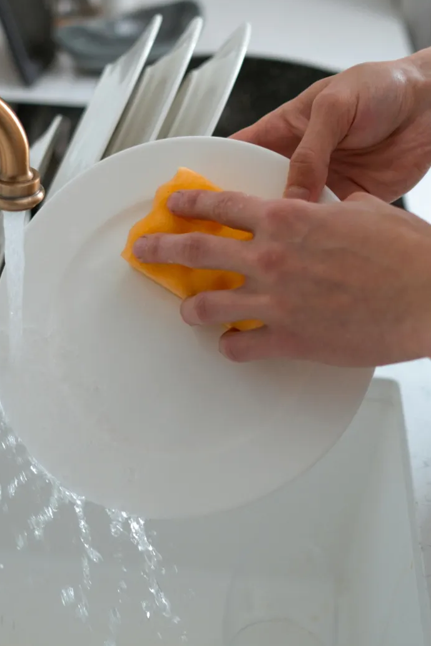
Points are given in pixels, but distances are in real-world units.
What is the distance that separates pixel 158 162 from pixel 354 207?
181mm

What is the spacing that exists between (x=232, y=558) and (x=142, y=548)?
0.09 m

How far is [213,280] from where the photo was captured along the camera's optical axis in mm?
749

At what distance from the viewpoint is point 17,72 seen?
5.14 feet

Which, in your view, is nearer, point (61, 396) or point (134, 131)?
point (61, 396)

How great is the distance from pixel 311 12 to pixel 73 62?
1.94ft

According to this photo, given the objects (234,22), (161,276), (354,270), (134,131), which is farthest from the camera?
(234,22)

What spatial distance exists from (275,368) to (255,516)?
11.8 inches

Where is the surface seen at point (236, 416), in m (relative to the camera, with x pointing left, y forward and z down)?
(-0.02, 0.77, 0.07)

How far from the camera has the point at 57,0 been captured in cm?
176

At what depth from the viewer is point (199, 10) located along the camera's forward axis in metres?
1.70

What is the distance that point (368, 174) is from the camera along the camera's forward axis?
0.93 m

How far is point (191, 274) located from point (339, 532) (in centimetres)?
39

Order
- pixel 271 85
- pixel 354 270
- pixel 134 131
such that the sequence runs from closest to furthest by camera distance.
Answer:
pixel 354 270
pixel 134 131
pixel 271 85

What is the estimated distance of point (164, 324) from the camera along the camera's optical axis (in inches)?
30.7

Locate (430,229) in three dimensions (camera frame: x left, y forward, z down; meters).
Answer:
(-0.13, 0.65, -0.06)

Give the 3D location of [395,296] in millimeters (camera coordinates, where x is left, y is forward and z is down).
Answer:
(-106, 625, -16)

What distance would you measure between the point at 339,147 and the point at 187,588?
17.3 inches

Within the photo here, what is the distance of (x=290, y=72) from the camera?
1.51 meters

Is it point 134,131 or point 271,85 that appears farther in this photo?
point 271,85

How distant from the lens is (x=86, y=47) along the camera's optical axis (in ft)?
5.32

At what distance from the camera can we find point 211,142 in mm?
756
